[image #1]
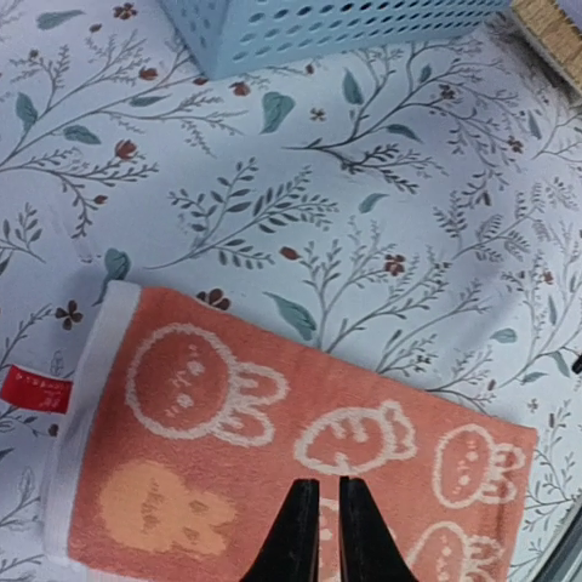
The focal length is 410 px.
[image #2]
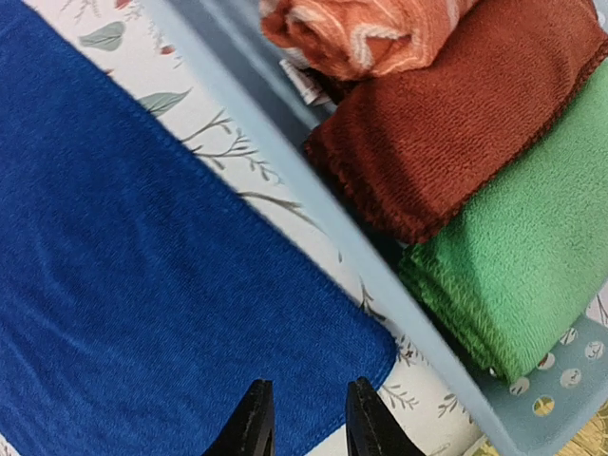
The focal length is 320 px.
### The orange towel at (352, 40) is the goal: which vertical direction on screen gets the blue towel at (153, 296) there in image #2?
Up.

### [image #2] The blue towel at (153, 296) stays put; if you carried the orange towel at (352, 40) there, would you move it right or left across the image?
Left.

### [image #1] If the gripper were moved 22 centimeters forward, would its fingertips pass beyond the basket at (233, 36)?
Yes.

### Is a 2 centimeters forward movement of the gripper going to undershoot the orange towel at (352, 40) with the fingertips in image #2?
Yes.

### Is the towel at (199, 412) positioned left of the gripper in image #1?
Yes.

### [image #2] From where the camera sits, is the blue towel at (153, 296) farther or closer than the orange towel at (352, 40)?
Farther.

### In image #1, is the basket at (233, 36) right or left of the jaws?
Left.

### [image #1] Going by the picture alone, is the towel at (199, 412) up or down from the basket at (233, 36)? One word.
Down.

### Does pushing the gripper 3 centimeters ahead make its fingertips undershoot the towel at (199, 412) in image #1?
Yes.

